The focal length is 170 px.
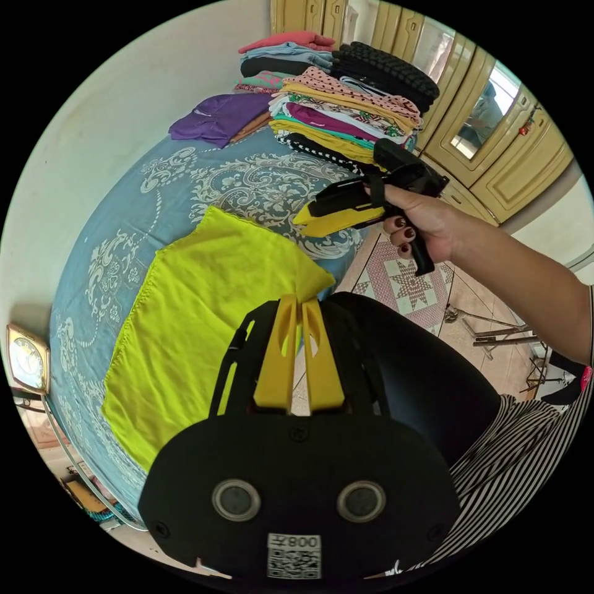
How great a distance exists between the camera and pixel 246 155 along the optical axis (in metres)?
0.614

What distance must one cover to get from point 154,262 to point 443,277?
88.03 inches

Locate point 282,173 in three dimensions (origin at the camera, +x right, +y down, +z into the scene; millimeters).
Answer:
(-65, -516, 586)

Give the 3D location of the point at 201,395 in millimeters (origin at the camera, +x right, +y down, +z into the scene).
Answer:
(-263, 253, 385)

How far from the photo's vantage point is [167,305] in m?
0.444

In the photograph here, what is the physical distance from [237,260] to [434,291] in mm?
1786

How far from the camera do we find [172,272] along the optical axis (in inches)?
17.89

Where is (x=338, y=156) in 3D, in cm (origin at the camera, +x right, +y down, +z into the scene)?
(16.8, -61.7, 57.2)

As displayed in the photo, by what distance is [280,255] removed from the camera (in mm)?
460

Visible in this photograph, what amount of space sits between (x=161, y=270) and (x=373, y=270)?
4.840 feet

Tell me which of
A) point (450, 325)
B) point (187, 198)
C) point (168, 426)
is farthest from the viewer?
point (450, 325)

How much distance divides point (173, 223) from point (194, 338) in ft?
1.535

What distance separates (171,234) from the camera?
0.524 m

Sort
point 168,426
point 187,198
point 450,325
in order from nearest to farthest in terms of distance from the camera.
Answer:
1. point 168,426
2. point 187,198
3. point 450,325

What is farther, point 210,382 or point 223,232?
point 223,232

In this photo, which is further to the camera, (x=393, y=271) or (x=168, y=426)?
(x=393, y=271)

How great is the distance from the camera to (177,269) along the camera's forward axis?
1.495 ft

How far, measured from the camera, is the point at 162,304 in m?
0.445

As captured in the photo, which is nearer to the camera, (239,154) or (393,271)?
(239,154)

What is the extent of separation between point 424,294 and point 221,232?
1.710 m

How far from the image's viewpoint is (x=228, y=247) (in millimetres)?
471

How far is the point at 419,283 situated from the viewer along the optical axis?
4.631ft

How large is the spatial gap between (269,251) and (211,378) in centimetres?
38.0
